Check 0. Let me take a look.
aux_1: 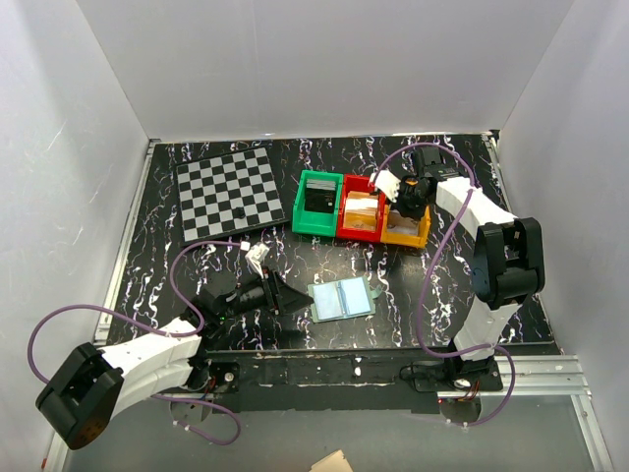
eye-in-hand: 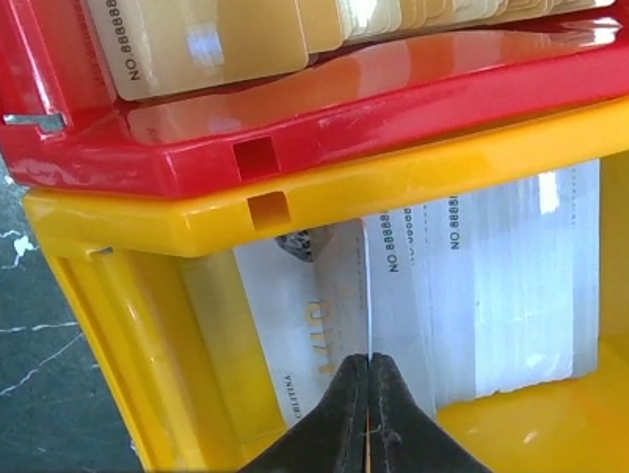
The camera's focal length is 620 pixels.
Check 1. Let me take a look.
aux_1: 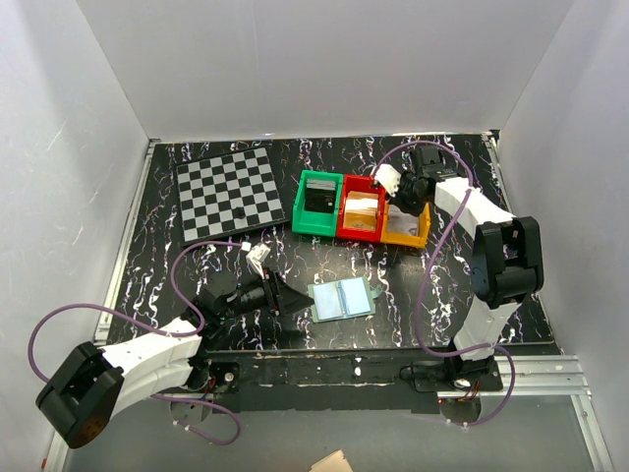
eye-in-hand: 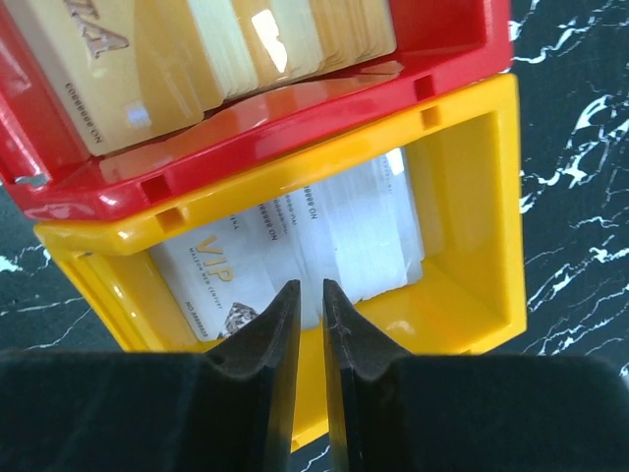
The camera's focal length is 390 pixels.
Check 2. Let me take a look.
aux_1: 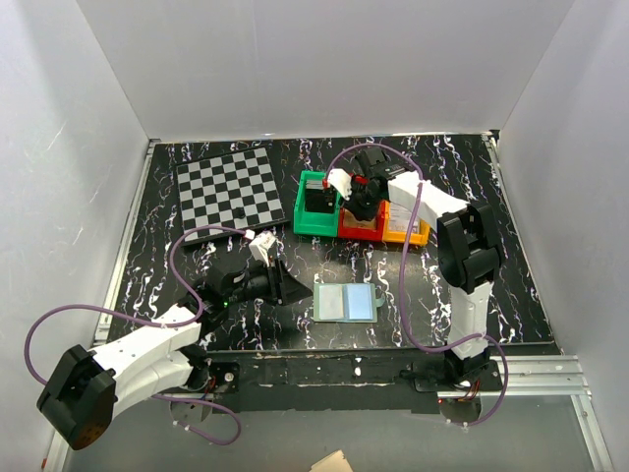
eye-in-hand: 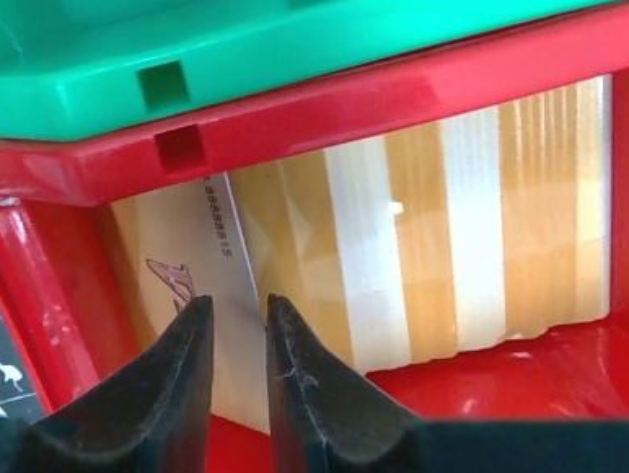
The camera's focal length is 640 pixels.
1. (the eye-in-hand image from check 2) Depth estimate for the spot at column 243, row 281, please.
0.176 m
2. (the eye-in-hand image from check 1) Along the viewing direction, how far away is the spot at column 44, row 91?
0.146 m
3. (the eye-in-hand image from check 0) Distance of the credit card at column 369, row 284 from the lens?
0.174 m
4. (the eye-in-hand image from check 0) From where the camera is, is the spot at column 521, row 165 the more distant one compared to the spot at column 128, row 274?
No
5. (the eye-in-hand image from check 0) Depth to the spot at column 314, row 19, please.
0.165 m
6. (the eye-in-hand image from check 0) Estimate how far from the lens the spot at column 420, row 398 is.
0.202 m
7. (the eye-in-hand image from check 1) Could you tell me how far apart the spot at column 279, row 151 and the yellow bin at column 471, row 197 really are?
0.091 m
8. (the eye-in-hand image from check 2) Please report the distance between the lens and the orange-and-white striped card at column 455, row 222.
0.181 m
